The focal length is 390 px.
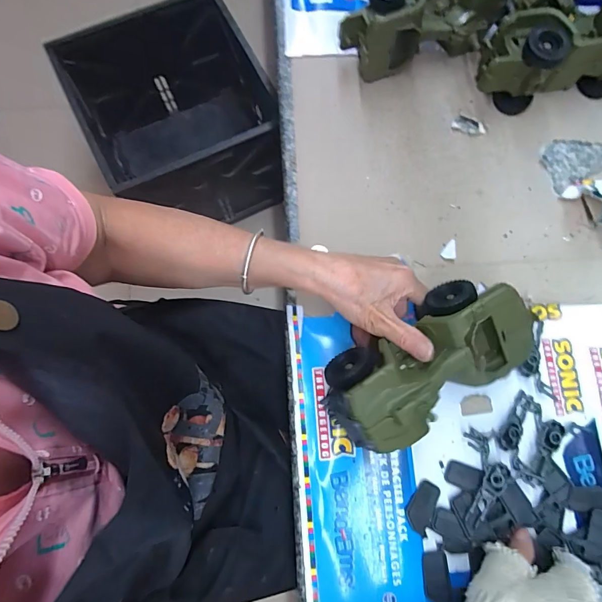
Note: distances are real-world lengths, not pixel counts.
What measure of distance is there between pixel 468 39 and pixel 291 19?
217mm

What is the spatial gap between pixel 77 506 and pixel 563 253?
49.5 cm

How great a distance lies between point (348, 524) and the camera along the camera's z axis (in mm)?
353

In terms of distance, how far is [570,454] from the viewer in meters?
0.366

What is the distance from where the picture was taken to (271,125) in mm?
895

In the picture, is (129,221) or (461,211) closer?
(129,221)

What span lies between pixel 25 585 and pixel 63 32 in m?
1.134

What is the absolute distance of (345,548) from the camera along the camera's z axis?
34.6 centimetres

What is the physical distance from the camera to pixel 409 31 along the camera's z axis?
42.7 centimetres

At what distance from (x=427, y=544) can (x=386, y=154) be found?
0.414 m

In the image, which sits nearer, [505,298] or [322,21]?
[505,298]

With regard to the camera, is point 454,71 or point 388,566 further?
point 454,71

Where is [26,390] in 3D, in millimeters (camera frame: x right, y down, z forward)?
(-137, 46, 201)

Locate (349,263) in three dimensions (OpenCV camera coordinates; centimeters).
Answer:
(4.3, -3.2, 34.0)

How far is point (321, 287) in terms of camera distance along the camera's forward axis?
0.336 meters

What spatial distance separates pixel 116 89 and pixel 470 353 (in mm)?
1252

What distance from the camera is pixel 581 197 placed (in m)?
0.435

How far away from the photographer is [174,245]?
33.4cm

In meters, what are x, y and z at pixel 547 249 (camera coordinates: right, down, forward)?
(0.277, -0.057, 0.424)

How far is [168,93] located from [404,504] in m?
1.248

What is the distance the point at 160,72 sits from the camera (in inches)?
44.93

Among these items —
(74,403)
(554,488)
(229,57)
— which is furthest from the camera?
(229,57)

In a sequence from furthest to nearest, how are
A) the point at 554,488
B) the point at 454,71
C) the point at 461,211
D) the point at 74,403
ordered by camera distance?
1. the point at 454,71
2. the point at 461,211
3. the point at 554,488
4. the point at 74,403
